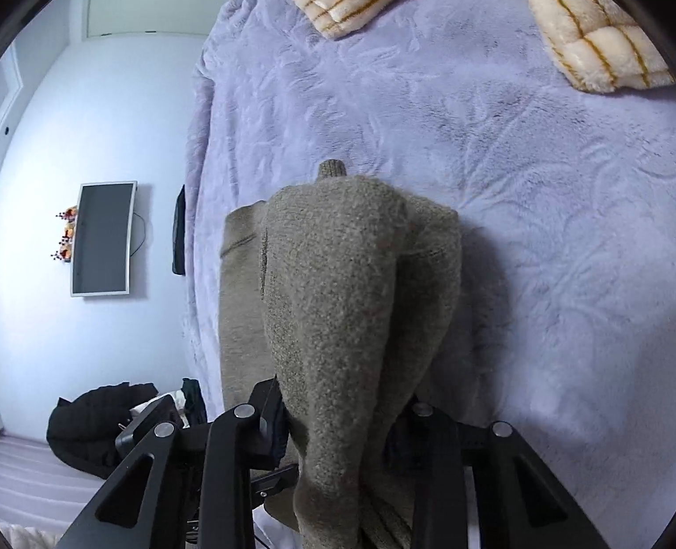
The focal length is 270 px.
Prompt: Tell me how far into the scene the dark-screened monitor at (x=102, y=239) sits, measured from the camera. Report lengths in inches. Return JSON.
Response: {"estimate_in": 46.6}

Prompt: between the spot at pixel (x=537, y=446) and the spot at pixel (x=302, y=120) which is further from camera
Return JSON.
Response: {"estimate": "spot at pixel (x=302, y=120)"}

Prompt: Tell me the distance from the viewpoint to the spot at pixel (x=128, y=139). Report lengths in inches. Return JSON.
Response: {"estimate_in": 51.3}

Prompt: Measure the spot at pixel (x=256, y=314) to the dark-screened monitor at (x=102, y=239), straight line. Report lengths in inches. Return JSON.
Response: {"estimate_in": 67.3}

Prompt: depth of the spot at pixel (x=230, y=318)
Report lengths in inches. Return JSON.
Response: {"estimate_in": 8.0}

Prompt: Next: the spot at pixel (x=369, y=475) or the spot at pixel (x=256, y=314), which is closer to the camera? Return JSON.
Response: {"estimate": "spot at pixel (x=369, y=475)"}

